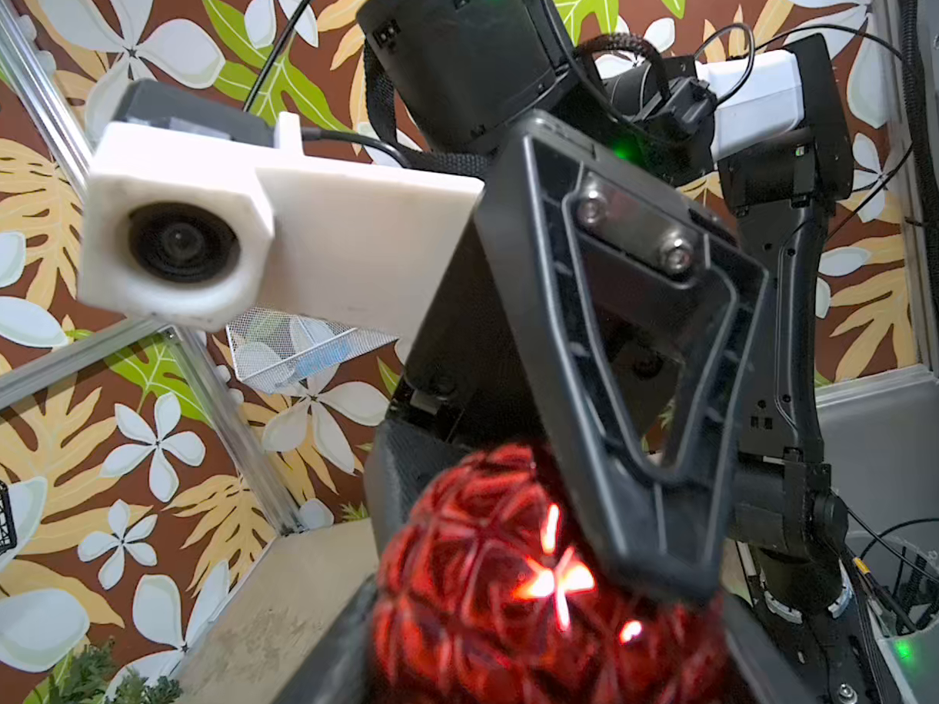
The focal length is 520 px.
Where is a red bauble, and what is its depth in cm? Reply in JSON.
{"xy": [542, 674], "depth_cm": 5.8}
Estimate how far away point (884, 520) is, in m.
0.492
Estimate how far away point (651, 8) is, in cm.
56.9
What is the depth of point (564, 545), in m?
0.064
